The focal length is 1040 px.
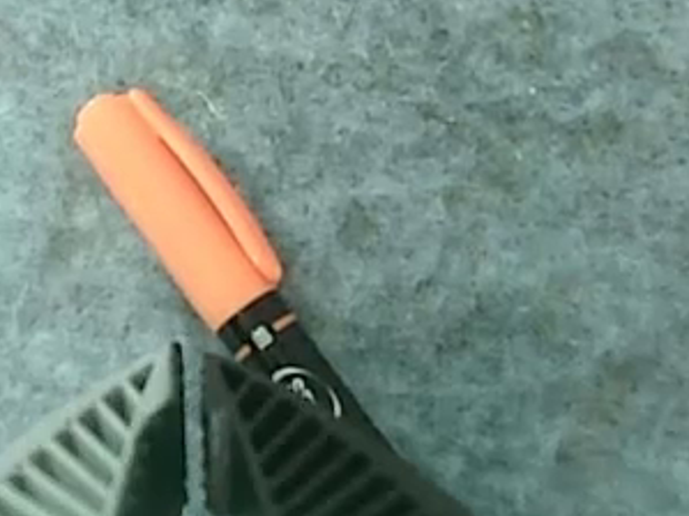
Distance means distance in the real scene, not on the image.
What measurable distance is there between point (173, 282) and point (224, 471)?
0.173 ft

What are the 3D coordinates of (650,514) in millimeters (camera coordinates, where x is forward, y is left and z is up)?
(160, -45, -38)

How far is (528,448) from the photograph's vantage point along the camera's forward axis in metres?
0.16

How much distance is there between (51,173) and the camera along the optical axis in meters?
0.16

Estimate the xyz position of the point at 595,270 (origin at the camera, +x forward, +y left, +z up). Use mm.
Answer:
(171, -40, -2)

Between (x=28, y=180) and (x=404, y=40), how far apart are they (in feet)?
0.22

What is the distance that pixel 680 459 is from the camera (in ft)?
0.54

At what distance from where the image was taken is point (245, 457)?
10.7 centimetres

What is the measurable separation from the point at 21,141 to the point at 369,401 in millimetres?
69

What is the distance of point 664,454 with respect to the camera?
163 millimetres

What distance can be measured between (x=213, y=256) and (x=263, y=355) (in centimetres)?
1.6

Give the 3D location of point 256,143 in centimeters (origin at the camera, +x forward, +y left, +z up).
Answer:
(17.0, 1.4, 1.9)

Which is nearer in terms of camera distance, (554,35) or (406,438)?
(406,438)

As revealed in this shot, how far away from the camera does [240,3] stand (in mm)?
177

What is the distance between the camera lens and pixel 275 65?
0.17m

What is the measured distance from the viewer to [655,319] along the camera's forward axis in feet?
0.56

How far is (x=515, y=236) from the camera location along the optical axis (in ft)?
0.56

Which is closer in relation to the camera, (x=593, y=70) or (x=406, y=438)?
(x=406, y=438)

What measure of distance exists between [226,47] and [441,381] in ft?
0.22
